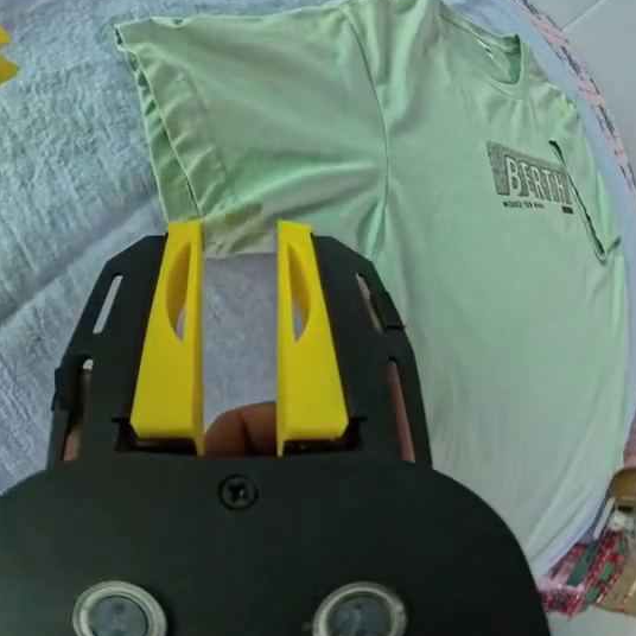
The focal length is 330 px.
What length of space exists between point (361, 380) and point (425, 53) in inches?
13.36

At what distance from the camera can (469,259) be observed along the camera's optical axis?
0.269 meters

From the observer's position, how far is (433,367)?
0.252m

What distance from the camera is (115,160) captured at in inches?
6.02

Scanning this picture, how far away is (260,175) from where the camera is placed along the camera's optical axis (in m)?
0.190

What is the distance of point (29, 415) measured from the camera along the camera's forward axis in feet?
0.446

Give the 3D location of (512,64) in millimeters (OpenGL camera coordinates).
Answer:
(311, 337, -351)

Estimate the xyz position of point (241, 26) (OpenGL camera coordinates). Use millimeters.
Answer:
(-48, 217, -178)

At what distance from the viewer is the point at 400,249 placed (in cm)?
23.6

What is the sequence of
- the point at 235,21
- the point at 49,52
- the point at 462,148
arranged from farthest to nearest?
the point at 462,148
the point at 235,21
the point at 49,52

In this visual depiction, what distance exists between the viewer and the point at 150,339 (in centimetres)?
7.1

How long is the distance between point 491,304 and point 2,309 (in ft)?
1.189

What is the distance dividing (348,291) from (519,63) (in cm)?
54.4

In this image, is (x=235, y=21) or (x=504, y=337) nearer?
(x=235, y=21)

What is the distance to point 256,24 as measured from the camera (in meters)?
0.186

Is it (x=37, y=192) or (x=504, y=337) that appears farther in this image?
(x=504, y=337)

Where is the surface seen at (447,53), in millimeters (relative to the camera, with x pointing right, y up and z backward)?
(162, 274, -277)

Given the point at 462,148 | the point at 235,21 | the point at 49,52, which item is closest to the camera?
the point at 49,52

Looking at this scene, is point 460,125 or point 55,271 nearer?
point 55,271

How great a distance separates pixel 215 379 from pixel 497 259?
0.263 meters

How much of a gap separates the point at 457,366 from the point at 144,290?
24.7 centimetres

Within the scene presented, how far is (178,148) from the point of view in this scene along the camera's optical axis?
0.161 meters

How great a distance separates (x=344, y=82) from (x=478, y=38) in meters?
0.295
